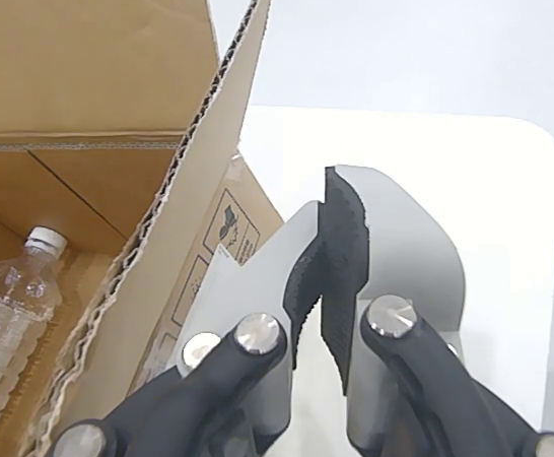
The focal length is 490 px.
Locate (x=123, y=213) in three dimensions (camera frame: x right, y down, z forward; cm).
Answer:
(-11.7, -1.0, 37.7)

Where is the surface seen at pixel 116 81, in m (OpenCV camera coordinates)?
(-0.091, -0.080, 0.274)

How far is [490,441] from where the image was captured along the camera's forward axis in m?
0.068

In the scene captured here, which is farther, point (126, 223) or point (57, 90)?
point (126, 223)

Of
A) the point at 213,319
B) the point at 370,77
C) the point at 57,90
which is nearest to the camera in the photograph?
the point at 213,319

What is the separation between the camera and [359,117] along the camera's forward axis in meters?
0.449

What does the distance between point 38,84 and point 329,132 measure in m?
0.242

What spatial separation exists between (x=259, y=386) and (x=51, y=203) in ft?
1.194

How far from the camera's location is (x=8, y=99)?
1.038 feet

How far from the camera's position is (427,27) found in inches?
53.18

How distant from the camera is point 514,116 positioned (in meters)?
1.102

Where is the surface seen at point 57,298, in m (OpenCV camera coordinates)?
(-0.190, 0.060, 0.437)

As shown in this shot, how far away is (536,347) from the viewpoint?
299mm

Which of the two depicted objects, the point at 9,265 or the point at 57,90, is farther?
the point at 9,265

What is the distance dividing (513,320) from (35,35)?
0.342 m

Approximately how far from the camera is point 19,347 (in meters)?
0.410

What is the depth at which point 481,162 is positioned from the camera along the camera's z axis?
1.246 ft

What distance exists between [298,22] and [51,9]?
4.608 ft

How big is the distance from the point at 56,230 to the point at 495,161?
37.8 centimetres

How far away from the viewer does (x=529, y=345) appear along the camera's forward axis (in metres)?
0.301

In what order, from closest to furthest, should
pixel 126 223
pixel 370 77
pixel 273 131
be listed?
pixel 126 223 < pixel 273 131 < pixel 370 77

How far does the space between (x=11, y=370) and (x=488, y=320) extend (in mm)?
364

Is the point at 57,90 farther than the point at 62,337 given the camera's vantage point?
No
